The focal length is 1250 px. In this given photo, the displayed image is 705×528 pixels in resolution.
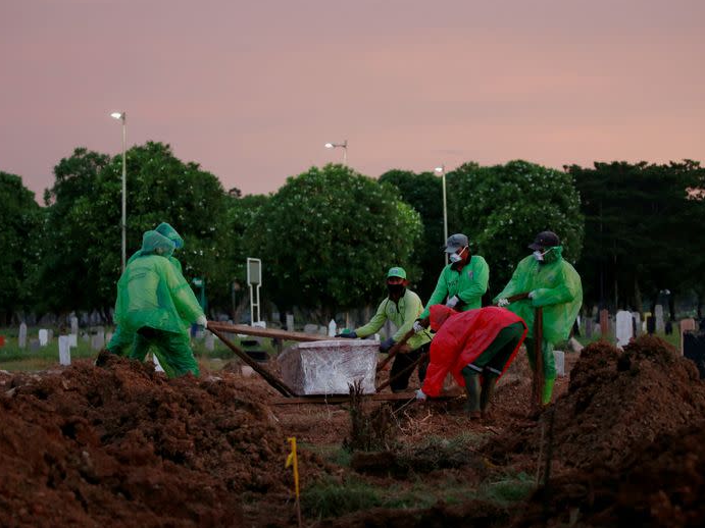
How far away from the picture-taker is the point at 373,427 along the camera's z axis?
10556 millimetres

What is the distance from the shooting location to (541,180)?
59190 millimetres

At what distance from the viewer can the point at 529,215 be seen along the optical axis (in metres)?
56.5

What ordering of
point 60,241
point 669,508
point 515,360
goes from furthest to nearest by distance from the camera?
1. point 60,241
2. point 515,360
3. point 669,508

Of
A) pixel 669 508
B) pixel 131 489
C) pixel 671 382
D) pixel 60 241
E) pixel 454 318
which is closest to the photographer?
pixel 669 508

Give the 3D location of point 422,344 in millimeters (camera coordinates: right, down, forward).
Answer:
(758, 862, 13418)

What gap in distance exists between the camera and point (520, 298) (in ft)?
42.9

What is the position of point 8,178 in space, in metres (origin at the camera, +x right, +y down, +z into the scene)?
(-19.86, -4.92, 71.64)

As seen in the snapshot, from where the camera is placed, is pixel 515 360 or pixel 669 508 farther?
pixel 515 360

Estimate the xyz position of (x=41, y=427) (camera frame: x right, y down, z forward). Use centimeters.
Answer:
(-192, 101, 767)

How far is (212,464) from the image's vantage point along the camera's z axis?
8865mm

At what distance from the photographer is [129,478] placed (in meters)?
7.13

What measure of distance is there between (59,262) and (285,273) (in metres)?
9.60

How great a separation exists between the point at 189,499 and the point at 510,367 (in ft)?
54.0

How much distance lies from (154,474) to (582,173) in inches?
2476

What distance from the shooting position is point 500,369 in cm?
1203

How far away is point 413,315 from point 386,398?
1816 mm

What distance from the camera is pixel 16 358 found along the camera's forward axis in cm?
2993

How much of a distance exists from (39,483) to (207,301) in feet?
212

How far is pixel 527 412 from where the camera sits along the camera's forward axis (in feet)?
41.2

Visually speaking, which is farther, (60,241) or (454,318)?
(60,241)

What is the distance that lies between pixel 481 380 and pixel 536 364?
63 cm

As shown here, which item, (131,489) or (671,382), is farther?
(671,382)
